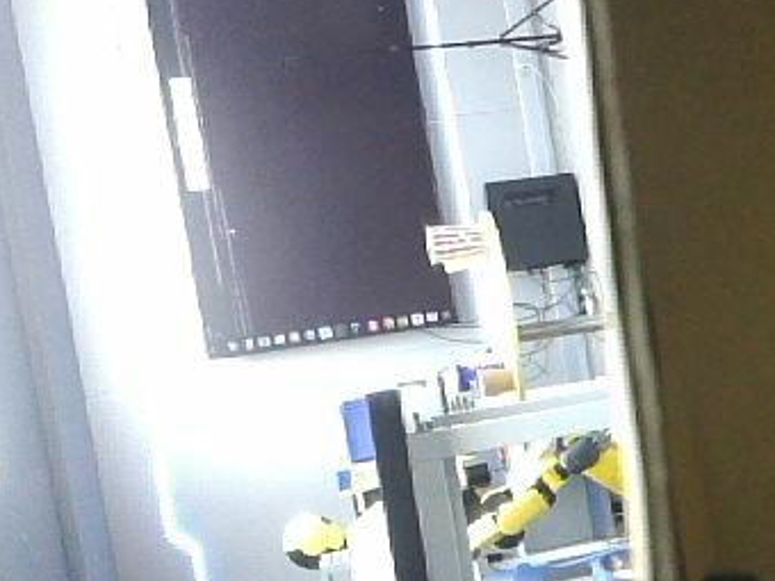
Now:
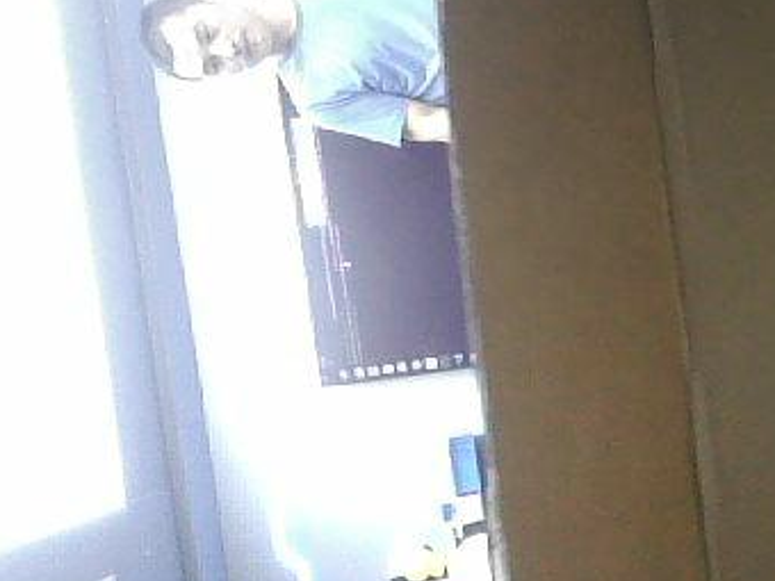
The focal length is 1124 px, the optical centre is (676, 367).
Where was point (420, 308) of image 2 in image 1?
[313, 275]
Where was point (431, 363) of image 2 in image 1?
[326, 333]
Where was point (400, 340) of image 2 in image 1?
[292, 308]
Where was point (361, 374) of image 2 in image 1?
[251, 346]
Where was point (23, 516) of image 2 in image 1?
out of view
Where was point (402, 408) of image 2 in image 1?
[296, 379]
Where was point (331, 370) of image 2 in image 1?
[219, 341]
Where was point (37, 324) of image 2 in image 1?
out of view
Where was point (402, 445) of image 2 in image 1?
[297, 417]
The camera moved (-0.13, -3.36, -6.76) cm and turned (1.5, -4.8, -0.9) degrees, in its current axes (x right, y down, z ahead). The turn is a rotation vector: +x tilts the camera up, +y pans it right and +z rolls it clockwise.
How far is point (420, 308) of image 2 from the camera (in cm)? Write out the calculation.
In image 1: (313, 275)
Lens distortion: small
Without the rotation = (313, 275) rotated by (-1.5, 4.8, 0.9) degrees = (416, 302)
Disparity in y = 302 - 308 = -6 px, too small to triangulate
Estimated depth ≈ 565.1 cm
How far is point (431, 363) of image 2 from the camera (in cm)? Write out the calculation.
In image 1: (326, 333)
Lens distortion: small
Without the rotation = (326, 333) rotated by (-1.5, 4.8, 0.9) degrees = (427, 358)
Disparity in y = 358 - 363 = -5 px, too small to triangulate
Estimated depth ≈ 565.3 cm
